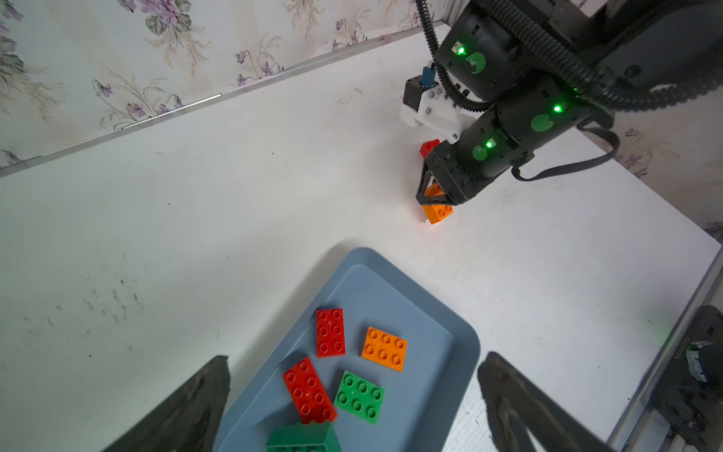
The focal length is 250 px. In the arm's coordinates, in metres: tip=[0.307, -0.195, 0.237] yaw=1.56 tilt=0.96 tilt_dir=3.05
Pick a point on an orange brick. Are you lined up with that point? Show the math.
Orange brick: pixel (385, 347)
Going straight down, the gripper lands at: (336, 365)
Offset right in the image ≈ 0.056 m
Offset up in the image ≈ 0.018 m
Image right, in the arm's axes = (cos(yaw), sin(yaw)) = (cos(1.56), sin(1.56)) = (0.011, 1.000)
Image up, in the arm's axes = (-sin(yaw), cos(yaw)) = (-1.000, 0.011)
Move = offset right × image right + offset up × image up = 0.056 × (0.011, 1.000) + 0.018 × (-1.000, 0.011) = (-0.017, 0.056) m
New position = tip + move = (0.307, -0.195) + (-0.017, 0.056) = (0.290, -0.139) m
Length of the move = √((-0.017)² + 0.056²) = 0.059 m
Lined up (within 0.02 m)? 0.059 ≥ 0.02, so no
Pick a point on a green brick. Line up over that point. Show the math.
Green brick: pixel (360, 396)
Going straight down, the gripper lands at: (336, 365)
Offset right in the image ≈ 0.025 m
Offset up in the image ≈ -0.027 m
Image right, in the arm's axes = (cos(yaw), sin(yaw)) = (cos(1.56), sin(1.56)) = (0.011, 1.000)
Image up, in the arm's axes = (-sin(yaw), cos(yaw)) = (-1.000, 0.011)
Move = offset right × image right + offset up × image up = 0.025 × (0.011, 1.000) + (-0.027) × (-1.000, 0.011) = (0.027, 0.025) m
New position = tip + move = (0.307, -0.195) + (0.027, 0.025) = (0.334, -0.170) m
Length of the move = √(0.027² + 0.025²) = 0.037 m
Already lined up (within 0.02 m)? 0.037 ≥ 0.02, so no
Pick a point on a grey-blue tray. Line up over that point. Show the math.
Grey-blue tray: pixel (382, 300)
Going straight down, the gripper lands at: (336, 365)
Offset right in the image ≈ 0.059 m
Offset up in the image ≈ 0.073 m
Image right, in the arm's axes = (cos(yaw), sin(yaw)) = (cos(1.56), sin(1.56)) = (0.011, 1.000)
Image up, in the arm's axes = (-sin(yaw), cos(yaw)) = (-1.000, 0.011)
Move = offset right × image right + offset up × image up = 0.059 × (0.011, 1.000) + 0.073 × (-1.000, 0.011) = (-0.072, 0.060) m
New position = tip + move = (0.307, -0.195) + (-0.072, 0.060) = (0.235, -0.135) m
Length of the move = √((-0.072)² + 0.060²) = 0.094 m
Already lined up (within 0.02 m)? 0.094 ≥ 0.02, so no
